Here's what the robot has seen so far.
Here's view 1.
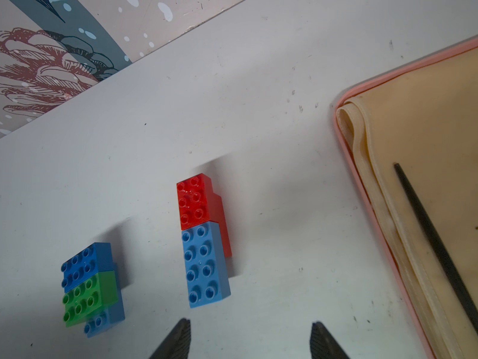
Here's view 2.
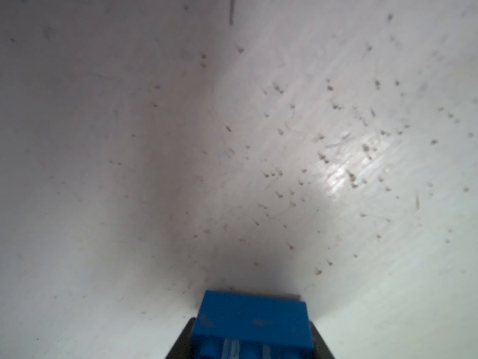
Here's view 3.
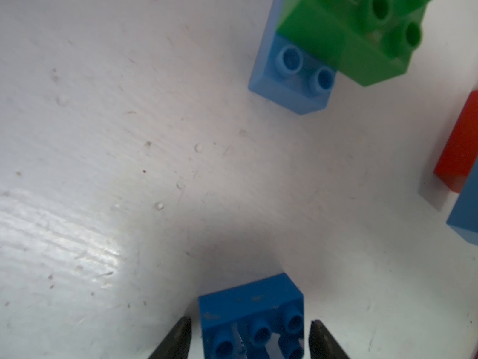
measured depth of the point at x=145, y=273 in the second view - 10.7 cm
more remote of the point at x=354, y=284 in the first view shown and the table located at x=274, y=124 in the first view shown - the table located at x=274, y=124 in the first view shown
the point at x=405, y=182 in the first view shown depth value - 16.7 cm
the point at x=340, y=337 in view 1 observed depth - 16.3 cm
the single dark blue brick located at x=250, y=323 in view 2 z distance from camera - 8.0 cm
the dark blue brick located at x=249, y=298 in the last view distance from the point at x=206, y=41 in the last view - 10.8 cm
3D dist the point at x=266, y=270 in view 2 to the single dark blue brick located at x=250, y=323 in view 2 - 2.2 cm
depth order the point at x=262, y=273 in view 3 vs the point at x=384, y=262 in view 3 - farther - the point at x=384, y=262 in view 3
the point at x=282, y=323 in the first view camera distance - 18.2 cm
